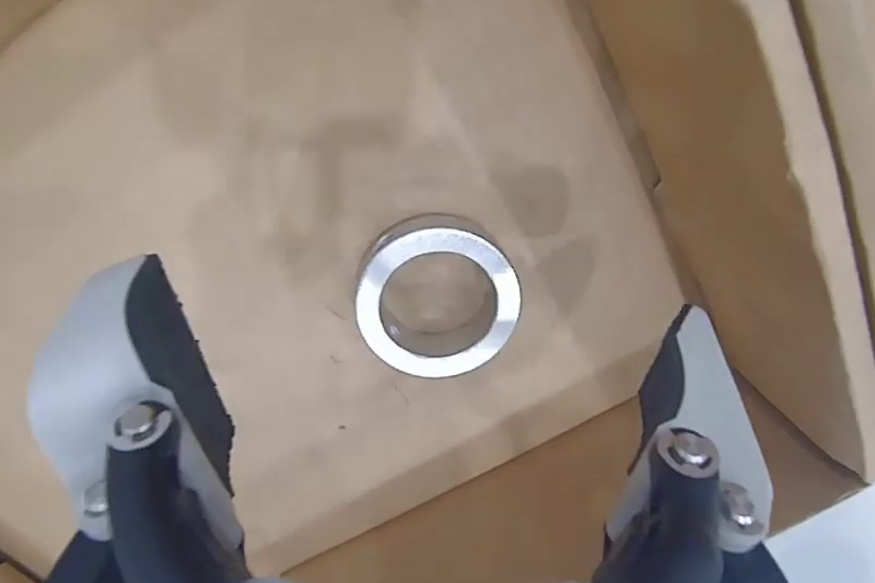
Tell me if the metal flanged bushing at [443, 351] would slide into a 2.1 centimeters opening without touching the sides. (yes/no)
no
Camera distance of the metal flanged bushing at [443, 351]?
167 millimeters
